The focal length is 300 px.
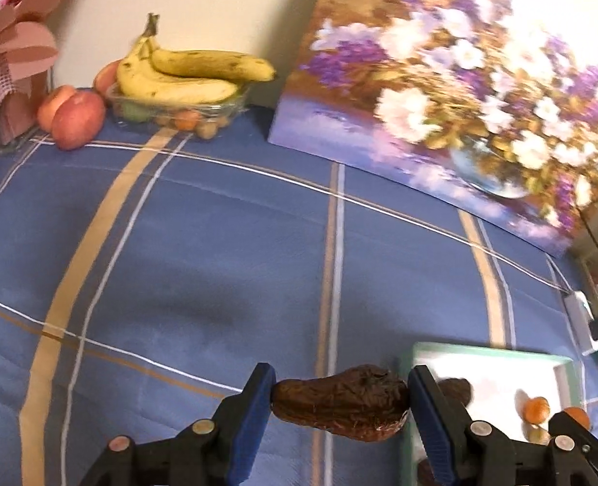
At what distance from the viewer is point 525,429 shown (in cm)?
21.1

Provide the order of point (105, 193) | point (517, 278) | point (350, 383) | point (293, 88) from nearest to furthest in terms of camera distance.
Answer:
1. point (350, 383)
2. point (105, 193)
3. point (293, 88)
4. point (517, 278)

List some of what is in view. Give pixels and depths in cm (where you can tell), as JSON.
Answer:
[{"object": "pink bouquet", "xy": [4, 71]}, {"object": "white tray", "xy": [484, 355], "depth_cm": 23.7}, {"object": "wrinkled brown date", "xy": [341, 408], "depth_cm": 9.4}]

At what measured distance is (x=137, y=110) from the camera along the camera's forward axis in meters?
0.320

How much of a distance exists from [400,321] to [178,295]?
19.9 centimetres

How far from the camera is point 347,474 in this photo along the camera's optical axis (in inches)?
6.61

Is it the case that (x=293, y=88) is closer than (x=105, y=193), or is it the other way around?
(x=105, y=193)

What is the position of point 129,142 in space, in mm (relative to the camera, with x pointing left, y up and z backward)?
(216, 134, -319)

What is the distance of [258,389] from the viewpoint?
3.53 inches

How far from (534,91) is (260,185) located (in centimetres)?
38.7

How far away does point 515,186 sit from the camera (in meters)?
0.370

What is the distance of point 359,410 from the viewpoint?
0.305 feet

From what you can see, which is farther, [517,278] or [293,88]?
[517,278]

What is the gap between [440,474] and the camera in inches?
2.10

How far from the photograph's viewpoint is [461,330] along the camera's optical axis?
0.271 metres

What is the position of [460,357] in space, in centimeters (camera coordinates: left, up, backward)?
(-15.5, -10.7, -23.9)

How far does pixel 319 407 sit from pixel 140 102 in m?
0.376

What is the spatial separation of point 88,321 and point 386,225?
31.6cm
